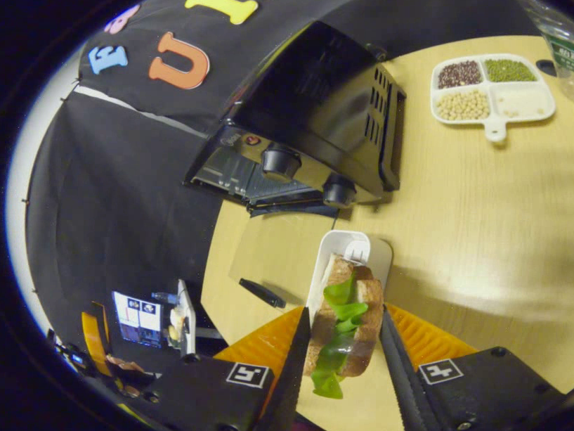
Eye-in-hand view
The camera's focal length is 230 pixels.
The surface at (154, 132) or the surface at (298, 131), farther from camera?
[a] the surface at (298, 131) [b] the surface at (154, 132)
b
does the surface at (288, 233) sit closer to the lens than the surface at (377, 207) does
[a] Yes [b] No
b
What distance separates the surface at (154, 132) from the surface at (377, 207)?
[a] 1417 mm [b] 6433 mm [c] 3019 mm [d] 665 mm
a
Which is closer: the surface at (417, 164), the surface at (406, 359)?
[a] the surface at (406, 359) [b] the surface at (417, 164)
a
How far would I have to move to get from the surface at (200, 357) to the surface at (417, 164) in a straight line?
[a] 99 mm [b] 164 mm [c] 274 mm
c
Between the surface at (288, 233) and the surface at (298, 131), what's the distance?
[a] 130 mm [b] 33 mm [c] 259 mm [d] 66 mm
c
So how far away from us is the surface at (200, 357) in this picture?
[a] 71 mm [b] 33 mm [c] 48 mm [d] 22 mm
a
